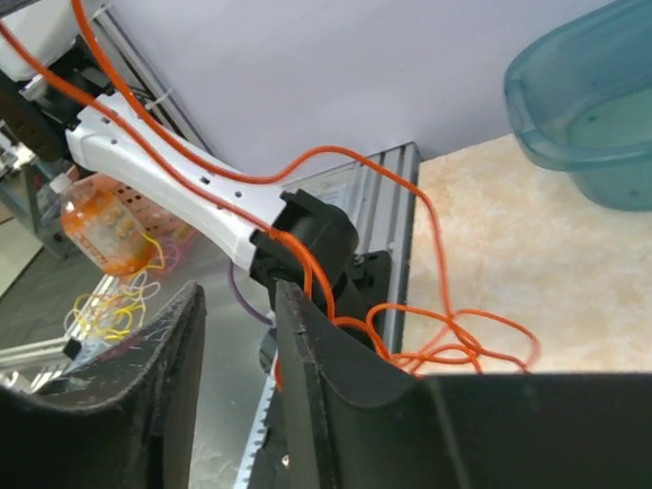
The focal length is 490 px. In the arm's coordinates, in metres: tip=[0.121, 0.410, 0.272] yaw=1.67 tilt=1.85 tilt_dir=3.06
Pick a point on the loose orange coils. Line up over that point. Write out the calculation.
Loose orange coils: pixel (454, 343)
Spot straight below the gripper: below the picture
Offset right in the picture ≈ 0.046 m
Offset up in the picture ≈ 0.177 m
Picture right, in the arm's axes = (cos(yaw), sin(yaw)) = (cos(1.67), sin(1.67)) = (-0.099, 0.995)
Picture up, in the arm's axes = (-sin(yaw), cos(yaw)) = (-0.995, -0.099)
Move = offset right * picture right + offset up * picture up = 0.046 * (-0.099, 0.995) + 0.177 * (-0.995, -0.099) = (-0.181, 0.028) m
Goal = tip + move = (0.121, 0.410) + (-0.181, 0.028) = (-0.060, 0.438) m
Length of the move = sqrt((-0.181)^2 + 0.028^2) = 0.183 m
Lined up before the move (within 0.02 m)? 0.183 >= 0.02, so no
